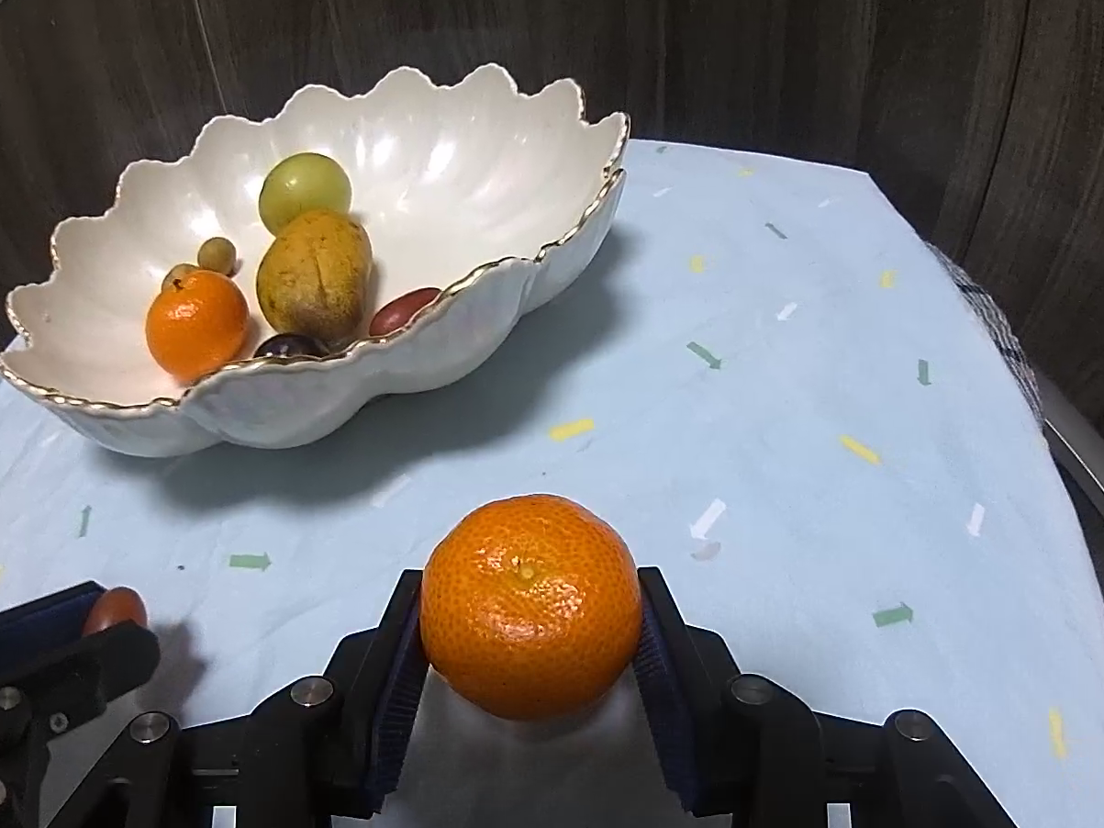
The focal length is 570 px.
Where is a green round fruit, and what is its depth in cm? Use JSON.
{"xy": [308, 182], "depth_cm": 23.7}
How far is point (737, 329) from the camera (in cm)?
21.0
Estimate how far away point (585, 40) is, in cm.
45.8
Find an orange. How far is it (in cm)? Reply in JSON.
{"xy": [532, 604], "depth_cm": 9.1}
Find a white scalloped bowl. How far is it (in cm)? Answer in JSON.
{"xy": [486, 190], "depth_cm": 27.5}
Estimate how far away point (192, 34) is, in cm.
32.1
